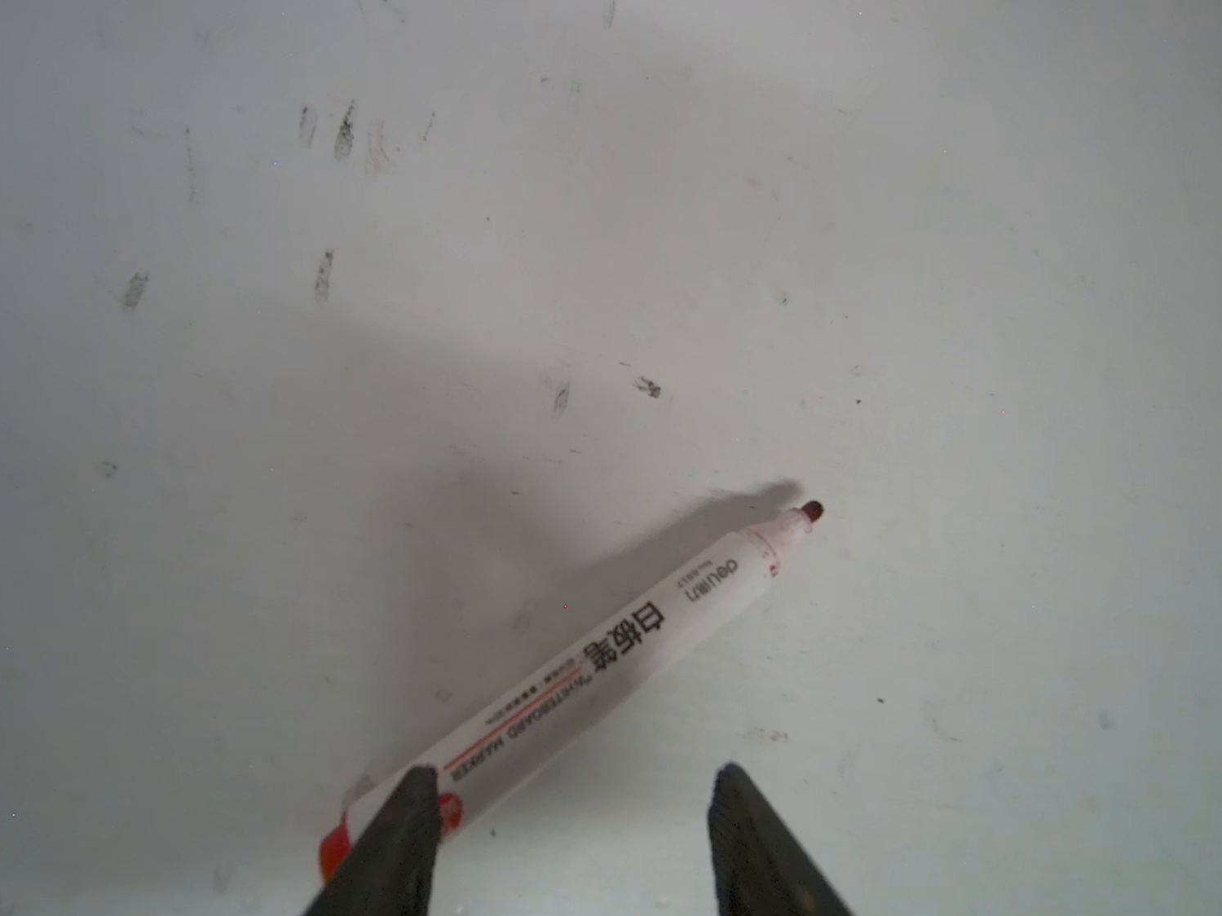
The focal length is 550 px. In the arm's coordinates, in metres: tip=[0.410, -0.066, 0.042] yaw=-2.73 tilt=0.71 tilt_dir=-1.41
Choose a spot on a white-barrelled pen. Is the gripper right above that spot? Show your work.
White-barrelled pen: at (606, 653)
Where the gripper would land: (548, 767)
Gap right in the picture ≈ 0.012 m
Gap up in the picture ≈ 0.021 m
Picture right, in the arm's axes = (cos(yaw), sin(yaw)) = (cos(-2.73), sin(-2.73)) = (-0.916, -0.400)
Picture up, in the arm's axes = (-sin(yaw), cos(yaw)) = (0.400, -0.916)
Move = gap right * picture right + gap up * picture up = 0.012 * (-0.916, -0.400) + 0.021 * (0.400, -0.916) = (-0.003, -0.024) m
Goal = tip + move = (0.410, -0.066) + (-0.003, -0.024) = (0.407, -0.090) m
Length of the move = sqrt((-0.003)^2 + (-0.024)^2) = 0.024 m
Lined up (within 0.02 m)? 0.024 >= 0.02, so no
